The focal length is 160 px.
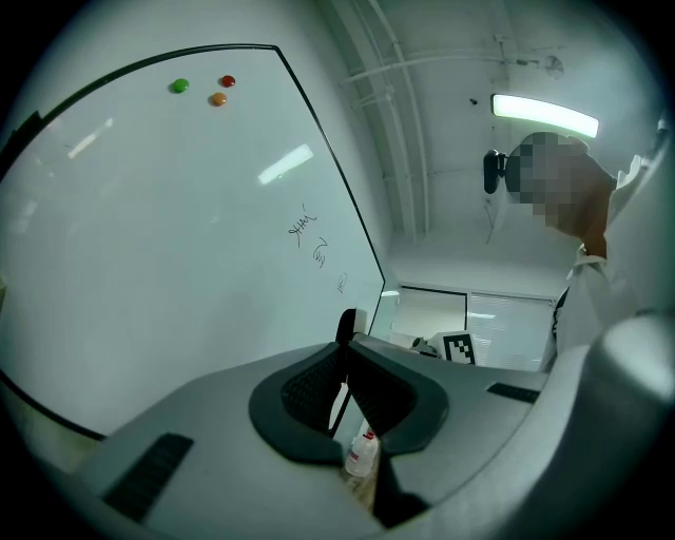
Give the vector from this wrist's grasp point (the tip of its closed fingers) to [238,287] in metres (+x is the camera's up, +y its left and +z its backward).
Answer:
(0.017, 0.196, -0.156)

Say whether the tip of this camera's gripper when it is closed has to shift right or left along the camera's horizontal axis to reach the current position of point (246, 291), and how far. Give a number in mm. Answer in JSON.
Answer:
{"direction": "left", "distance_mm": 188}

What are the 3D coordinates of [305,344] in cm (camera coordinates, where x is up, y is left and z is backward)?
(-21.7, 9.8, -42.1)

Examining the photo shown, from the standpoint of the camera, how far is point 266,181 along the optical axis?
11.63 inches

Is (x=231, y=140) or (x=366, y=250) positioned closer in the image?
(x=231, y=140)

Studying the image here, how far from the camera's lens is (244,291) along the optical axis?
0.276 m

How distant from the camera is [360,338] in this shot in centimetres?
20.9

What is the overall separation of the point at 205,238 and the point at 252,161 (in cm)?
17.9

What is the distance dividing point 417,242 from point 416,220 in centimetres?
37.5

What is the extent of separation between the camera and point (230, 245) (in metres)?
0.249

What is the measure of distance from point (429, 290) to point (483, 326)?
870mm

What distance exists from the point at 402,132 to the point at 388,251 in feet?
5.916

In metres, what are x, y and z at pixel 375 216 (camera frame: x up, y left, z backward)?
(0.692, -0.484, -2.061)

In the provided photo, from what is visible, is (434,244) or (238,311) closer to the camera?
(238,311)

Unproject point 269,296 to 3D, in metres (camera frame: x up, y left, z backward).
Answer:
(-0.063, 0.152, -0.324)

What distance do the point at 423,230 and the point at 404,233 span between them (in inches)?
14.31

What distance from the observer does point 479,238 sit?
6.991 feet

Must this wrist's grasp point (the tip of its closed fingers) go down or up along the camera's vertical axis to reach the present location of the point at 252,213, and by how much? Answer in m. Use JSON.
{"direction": "up", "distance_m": 0.160}

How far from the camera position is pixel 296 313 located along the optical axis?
0.393 metres

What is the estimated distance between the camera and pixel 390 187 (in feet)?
7.423

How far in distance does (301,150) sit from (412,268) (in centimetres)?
240.7

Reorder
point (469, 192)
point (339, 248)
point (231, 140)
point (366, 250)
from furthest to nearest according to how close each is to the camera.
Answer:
point (469, 192), point (366, 250), point (339, 248), point (231, 140)

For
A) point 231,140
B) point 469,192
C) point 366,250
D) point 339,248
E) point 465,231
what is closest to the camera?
point 231,140

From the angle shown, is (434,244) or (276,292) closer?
(276,292)

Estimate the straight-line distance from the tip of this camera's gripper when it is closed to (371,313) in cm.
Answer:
78.8

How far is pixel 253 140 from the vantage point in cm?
25.2

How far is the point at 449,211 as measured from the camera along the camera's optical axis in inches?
88.12
